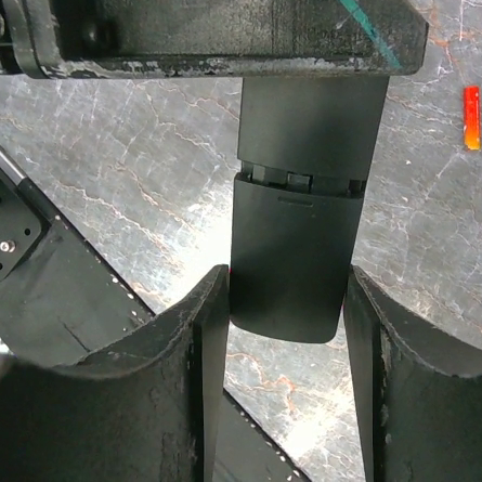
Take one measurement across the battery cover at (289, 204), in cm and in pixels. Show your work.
Real size ≈ 3.8 cm
Opposite edges: (233, 200), (361, 211)
Apparent size = √((361 − 233)² + (211 − 200)²) = 128 px
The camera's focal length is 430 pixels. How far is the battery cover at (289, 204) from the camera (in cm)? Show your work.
Distance = focal length × real size / apparent size = 430 × 3.8 / 128 = 12.8 cm
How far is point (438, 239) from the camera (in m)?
0.296
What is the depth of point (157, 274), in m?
0.339
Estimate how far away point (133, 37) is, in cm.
9.4
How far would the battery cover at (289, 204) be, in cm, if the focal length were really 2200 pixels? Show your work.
Distance = focal length × real size / apparent size = 2200 × 3.8 / 128 = 65.3 cm
